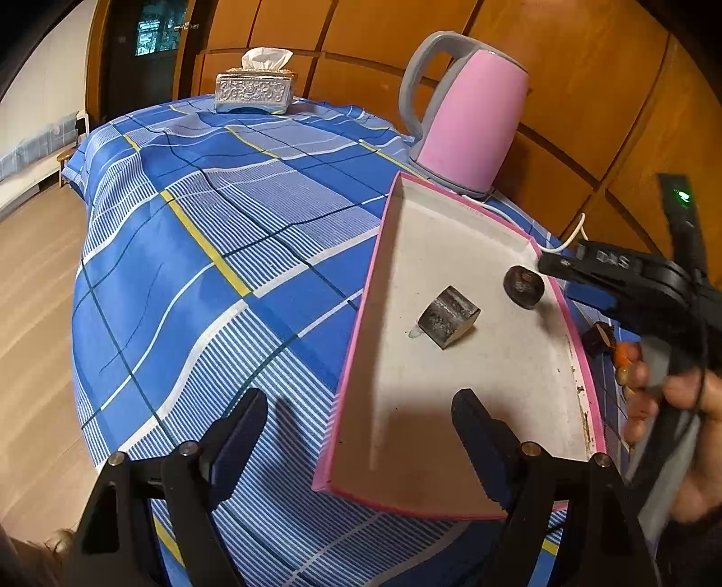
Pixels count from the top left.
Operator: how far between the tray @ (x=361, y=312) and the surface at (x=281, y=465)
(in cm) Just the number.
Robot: 8.7
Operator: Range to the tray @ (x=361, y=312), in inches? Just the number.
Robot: 5.1
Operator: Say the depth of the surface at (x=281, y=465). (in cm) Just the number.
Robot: 12.1
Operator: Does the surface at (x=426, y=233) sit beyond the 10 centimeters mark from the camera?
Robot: yes
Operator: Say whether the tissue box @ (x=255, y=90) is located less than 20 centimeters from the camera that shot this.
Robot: no
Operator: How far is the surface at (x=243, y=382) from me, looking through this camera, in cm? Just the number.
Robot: 13.4
